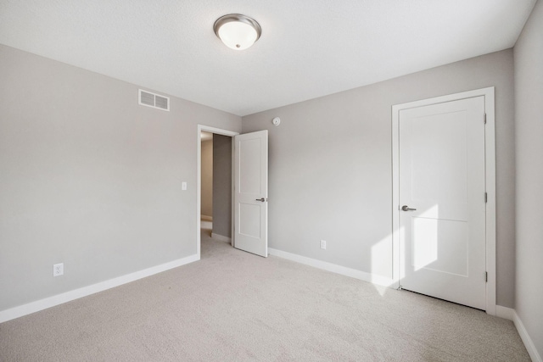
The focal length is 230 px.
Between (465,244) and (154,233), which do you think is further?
(154,233)

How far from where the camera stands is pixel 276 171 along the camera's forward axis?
3869 mm

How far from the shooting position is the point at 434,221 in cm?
244

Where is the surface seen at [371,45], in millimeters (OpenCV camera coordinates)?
(898, -1223, 2051)

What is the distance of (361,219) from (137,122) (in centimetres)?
315

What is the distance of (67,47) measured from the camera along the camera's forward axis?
6.87 ft

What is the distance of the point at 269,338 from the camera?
1.83m

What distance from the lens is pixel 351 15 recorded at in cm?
169

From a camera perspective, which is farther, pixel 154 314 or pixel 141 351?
pixel 154 314

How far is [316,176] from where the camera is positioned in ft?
11.0

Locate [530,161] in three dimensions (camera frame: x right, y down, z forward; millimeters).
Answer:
(1927, -145, 1692)

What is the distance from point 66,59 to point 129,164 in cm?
119

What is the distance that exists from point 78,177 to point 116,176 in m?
0.36

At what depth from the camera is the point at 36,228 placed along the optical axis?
7.23ft

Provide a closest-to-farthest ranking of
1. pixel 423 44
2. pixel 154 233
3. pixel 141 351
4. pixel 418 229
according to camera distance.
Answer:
pixel 141 351 → pixel 423 44 → pixel 418 229 → pixel 154 233

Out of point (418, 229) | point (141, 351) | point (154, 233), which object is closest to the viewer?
point (141, 351)

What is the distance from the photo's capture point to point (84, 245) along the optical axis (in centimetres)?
250

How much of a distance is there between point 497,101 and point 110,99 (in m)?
4.07

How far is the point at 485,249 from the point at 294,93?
2.77m

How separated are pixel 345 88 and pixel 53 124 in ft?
10.9

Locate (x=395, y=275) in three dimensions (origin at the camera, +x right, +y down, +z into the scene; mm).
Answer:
(1454, 1111, 2662)

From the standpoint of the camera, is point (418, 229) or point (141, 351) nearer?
point (141, 351)

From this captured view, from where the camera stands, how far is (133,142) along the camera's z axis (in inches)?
114
